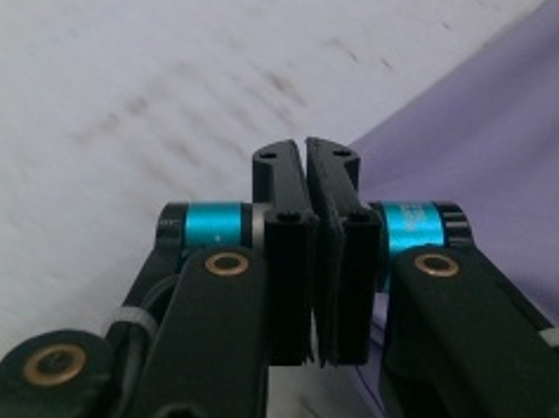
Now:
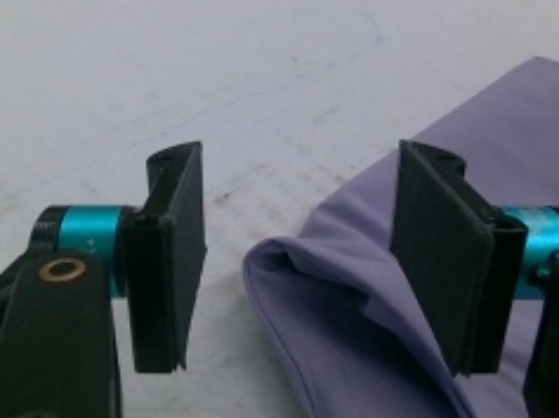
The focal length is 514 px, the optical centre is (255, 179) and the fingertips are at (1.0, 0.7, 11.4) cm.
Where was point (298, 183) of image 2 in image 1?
[226, 84]
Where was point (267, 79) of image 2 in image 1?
out of view
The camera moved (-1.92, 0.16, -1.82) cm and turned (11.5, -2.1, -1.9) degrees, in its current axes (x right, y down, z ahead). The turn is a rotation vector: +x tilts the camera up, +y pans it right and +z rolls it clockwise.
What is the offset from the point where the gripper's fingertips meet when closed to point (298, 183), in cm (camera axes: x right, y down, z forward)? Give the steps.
Match in image 1: (226, 84)
Lens distortion: small
With the camera's turn undone = (226, 84) rotated by (-11.5, 2.1, 1.9) degrees = (247, 188)
Disparity in x = 247 - 298 = -51 px
Pixels from centre = 247 - 255 = -8 px
Depth = (focal length * move right - pixels from centre * move ahead) / disparity = (514 * (-1.92) - (-8) * (-1.82)) / (-51) = (-986.88 - 14.56) / (-51) = -1001.44 / (-51) = 19.6 cm
Right of the camera = (x - centre x) * depth / focal length = (298 - 255) * 19.6 / 514 = 1.6 cm
Down from the camera = (y - centre y) * depth / focal length = (183 - 179) * 19.6 / 514 = 0.2 cm
From the fingertips = (right, down, depth) - fingertips = (1.6, 0.2, 19.6) - (1.0, 0.7, 11.4) = (0.6, -0.5, 8.2) cm
Is that point where the fingertips would close? no
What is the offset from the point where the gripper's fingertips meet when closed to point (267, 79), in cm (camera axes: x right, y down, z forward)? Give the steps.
Match in image 1: out of view, so can't triangulate
Estimated depth ≈ 23.7 cm
Right of the camera = (x - centre x) * depth / focal length = (267 - 255) * 23.7 / 514 = 0.6 cm
Down from the camera = (y - centre y) * depth / focal length = (79 - 179) * 23.7 / 514 = -4.6 cm
From the fingertips = (right, down, depth) - fingertips = (0.6, -4.6, 23.7) - (1.0, 0.7, 11.4) = (-0.4, -5.3, 12.3) cm
Is that point where the fingertips would close? no
